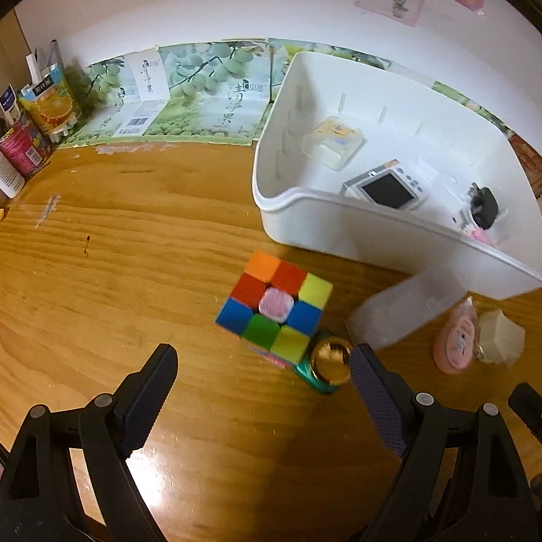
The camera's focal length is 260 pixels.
Tell me the width of the cube in the real world. (Unit: centimetres)
5.3
Camera distance of the white bin? (Unit: centimetres)
17.1
Which is the far one, the cube or the table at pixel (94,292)?
table
